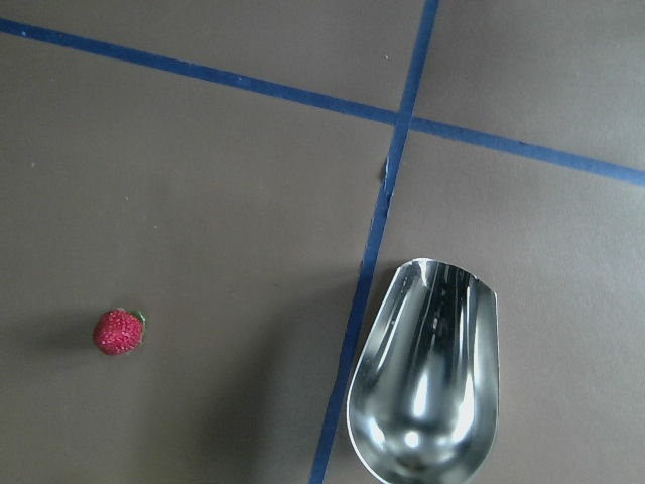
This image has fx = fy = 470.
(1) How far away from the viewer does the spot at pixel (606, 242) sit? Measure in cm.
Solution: 33.6cm
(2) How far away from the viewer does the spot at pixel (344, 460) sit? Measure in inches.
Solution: 13.3in
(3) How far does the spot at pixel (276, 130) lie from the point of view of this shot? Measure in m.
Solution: 0.339m
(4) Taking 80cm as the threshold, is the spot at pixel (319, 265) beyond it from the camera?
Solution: no
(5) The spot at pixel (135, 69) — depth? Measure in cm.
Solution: 34.0cm
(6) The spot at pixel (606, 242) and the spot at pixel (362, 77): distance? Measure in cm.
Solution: 21.3cm
